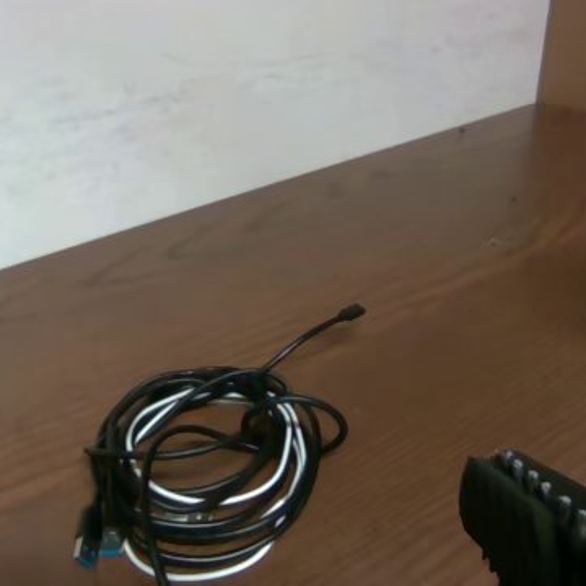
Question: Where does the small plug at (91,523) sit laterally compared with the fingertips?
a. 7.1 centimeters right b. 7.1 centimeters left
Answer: b.

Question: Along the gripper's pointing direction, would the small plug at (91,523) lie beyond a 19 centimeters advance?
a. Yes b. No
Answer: b.

